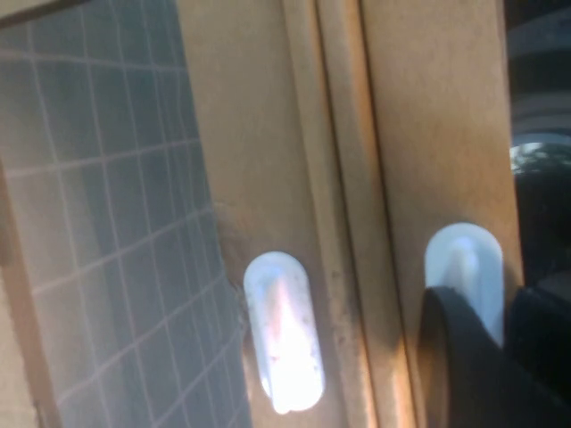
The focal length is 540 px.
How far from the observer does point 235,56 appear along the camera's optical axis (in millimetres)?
124

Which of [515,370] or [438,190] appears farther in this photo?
[438,190]

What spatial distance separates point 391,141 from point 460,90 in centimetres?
1.7

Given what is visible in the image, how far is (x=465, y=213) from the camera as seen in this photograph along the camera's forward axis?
113mm

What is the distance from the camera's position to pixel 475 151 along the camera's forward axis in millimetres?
111

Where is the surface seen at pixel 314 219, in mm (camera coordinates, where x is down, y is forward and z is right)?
(0, 124, 8)

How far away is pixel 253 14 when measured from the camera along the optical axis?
0.121 m

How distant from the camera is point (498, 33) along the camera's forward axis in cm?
10.6

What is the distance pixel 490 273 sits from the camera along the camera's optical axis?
110 millimetres

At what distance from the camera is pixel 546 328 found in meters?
0.101

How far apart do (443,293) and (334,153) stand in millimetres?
38

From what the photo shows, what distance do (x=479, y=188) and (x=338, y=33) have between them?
0.044 meters

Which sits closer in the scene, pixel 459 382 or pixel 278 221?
pixel 459 382

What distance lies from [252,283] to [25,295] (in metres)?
0.087

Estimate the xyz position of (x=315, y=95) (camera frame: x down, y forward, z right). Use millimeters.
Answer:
(-27, 117, 8)

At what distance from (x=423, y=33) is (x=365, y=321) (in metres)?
0.063

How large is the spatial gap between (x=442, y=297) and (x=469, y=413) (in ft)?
0.138

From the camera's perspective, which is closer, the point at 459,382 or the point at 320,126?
the point at 459,382

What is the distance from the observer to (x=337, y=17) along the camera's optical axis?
11.3cm

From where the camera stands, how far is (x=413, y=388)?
0.405 ft

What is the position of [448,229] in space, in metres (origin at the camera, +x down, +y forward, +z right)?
(0.002, 0.114, 0.036)
